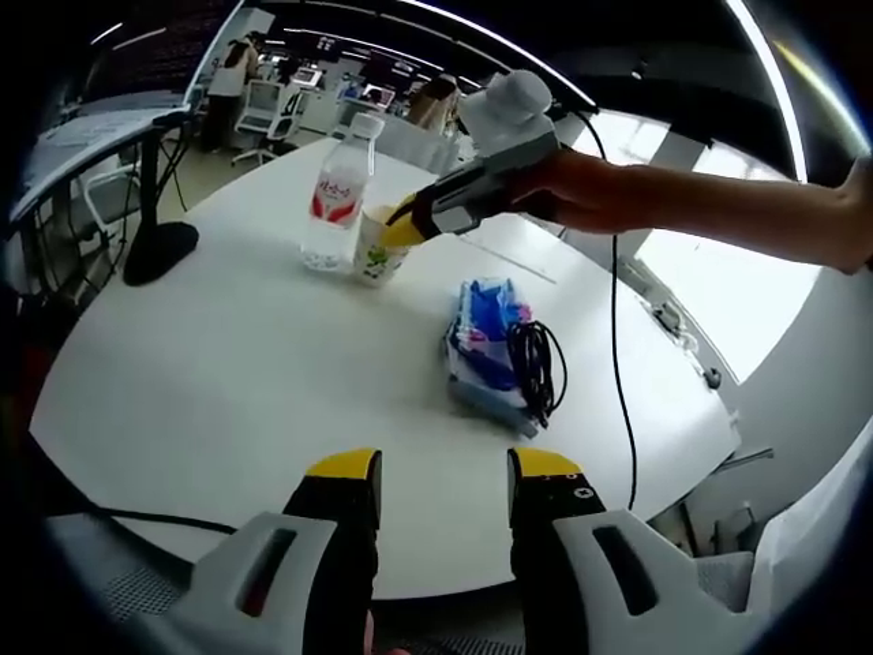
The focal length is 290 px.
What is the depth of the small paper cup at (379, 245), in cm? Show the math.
Real size: about 5.8 cm
Opposite edges: (356, 242), (409, 251)
Size in the image = sqrt((409 - 356)^2 + (251 - 242)^2) = 54 px
Distance = focal length * real size / size in the image = 290 * 5.8 / 54 = 31.1 cm
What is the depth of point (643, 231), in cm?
244.0
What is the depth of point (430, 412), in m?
0.24
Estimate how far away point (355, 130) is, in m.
0.21
